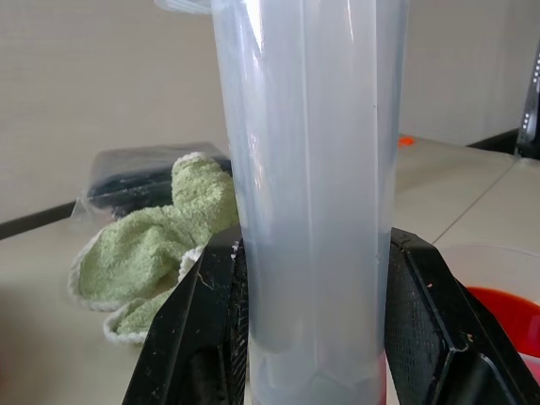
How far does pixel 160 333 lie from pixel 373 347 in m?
0.045

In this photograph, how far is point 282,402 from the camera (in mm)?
82

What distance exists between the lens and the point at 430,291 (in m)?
0.065

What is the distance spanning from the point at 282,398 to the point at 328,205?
4.5cm

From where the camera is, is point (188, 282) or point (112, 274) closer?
point (188, 282)

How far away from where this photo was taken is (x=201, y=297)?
0.212 ft

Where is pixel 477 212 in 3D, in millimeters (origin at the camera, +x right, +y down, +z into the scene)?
(263, 13, 471)

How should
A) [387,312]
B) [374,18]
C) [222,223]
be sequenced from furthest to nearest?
[222,223] → [387,312] → [374,18]

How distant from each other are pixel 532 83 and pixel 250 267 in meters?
1.315

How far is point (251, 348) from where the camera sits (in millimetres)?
89

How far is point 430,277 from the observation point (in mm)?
68

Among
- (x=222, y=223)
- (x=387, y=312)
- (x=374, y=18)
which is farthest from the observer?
(x=222, y=223)

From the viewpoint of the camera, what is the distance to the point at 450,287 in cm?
6.6

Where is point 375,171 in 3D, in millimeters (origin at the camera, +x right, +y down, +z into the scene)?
(19, -6, 68)

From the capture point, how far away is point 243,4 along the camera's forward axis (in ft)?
0.206

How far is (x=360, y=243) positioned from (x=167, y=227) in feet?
0.946

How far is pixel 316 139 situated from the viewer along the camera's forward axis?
0.211 feet

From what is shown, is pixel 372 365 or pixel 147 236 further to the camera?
pixel 147 236

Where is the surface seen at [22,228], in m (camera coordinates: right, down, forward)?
(-0.350, 0.037, 0.530)

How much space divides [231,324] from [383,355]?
0.042m

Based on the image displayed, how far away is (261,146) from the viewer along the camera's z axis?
6.8cm

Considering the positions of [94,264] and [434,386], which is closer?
[434,386]
